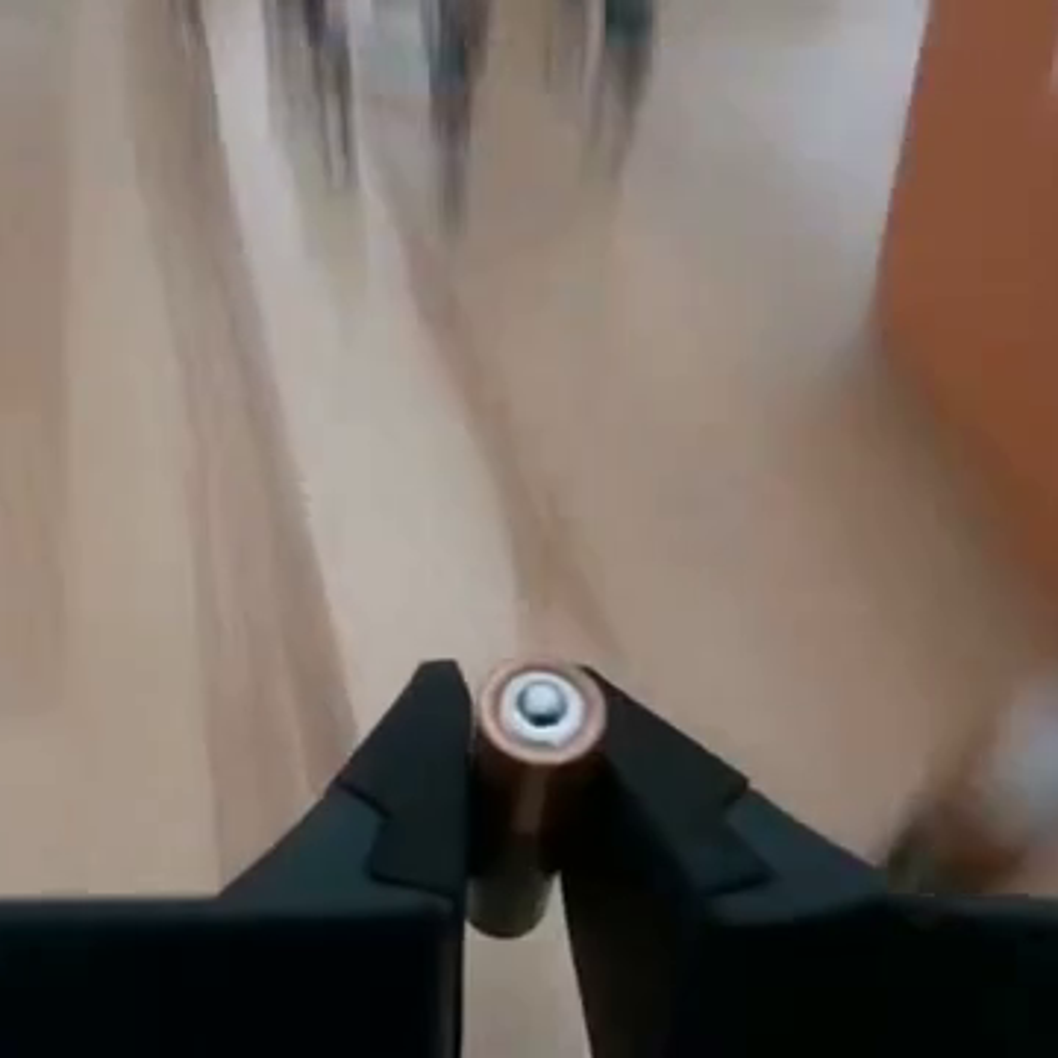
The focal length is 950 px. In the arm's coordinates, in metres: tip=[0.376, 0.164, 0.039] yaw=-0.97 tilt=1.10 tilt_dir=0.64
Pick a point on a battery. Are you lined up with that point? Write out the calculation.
Battery: pixel (536, 715)
Going straight down, the gripper lands at: (513, 870)
Offset right in the image ≈ 0.001 m
Offset up in the image ≈ -0.015 m (measured parallel to the ground, though from here the point appears above the landing spot)
Image right, in the arm's axes = (cos(yaw), sin(yaw)) = (cos(-0.97), sin(-0.97)) = (0.565, -0.825)
Image up, in the arm's axes = (-sin(yaw), cos(yaw)) = (0.825, 0.565)
Move = offset right · image right + offset up · image up = 0.001 · (0.565, -0.825) + (-0.015) · (0.825, 0.565) = (-0.012, -0.009) m
New position = tip + move = (0.376, 0.164) + (-0.012, -0.009) = (0.364, 0.155) m
Length of the move = √((-0.012)² + (-0.009)²) = 0.015 m
Lined up (within 0.02 m)? 0.015 < 0.02, so yes
